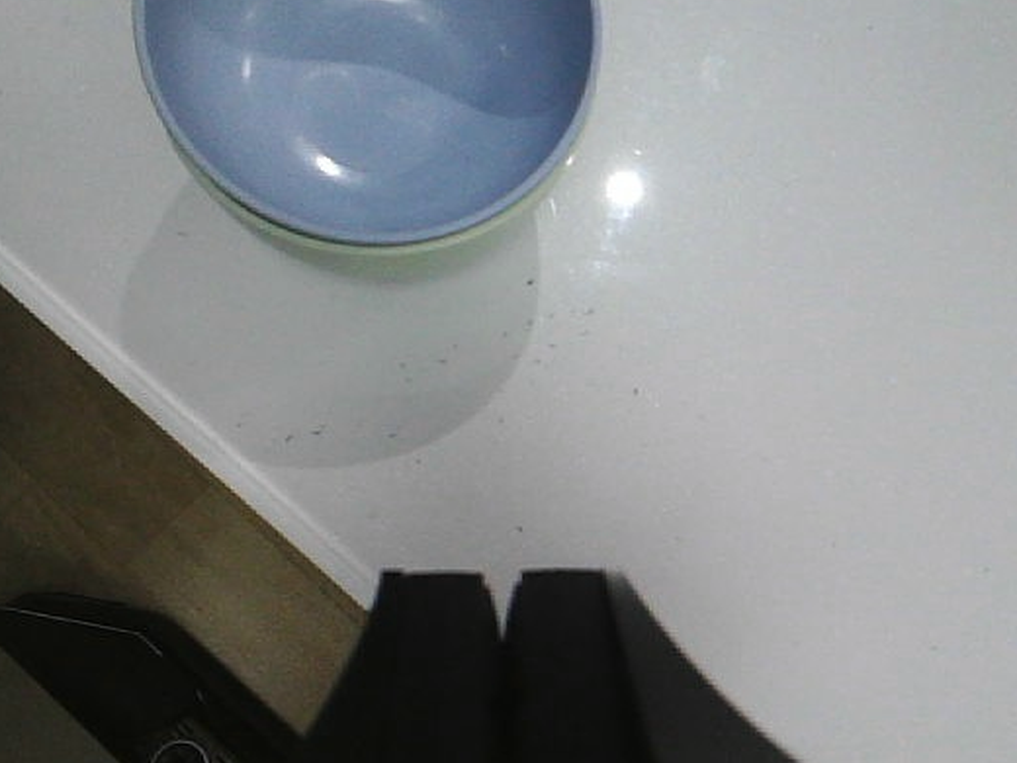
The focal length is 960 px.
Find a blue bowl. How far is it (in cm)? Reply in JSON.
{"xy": [376, 92], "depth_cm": 33.7}
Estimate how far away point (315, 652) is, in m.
1.023
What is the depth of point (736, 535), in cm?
31.1
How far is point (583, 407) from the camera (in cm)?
32.3
